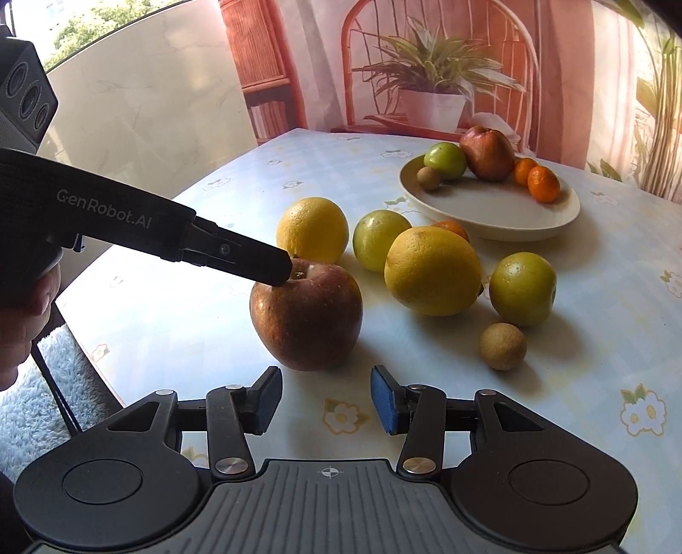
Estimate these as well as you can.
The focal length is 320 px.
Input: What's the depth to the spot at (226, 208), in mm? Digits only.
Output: 405
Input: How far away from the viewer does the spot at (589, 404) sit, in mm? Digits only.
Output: 141
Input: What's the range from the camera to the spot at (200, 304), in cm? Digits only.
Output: 27.5
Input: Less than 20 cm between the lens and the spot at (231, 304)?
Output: No
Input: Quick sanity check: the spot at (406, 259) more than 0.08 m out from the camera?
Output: Yes
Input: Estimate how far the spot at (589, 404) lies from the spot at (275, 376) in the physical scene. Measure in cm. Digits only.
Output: 18.9
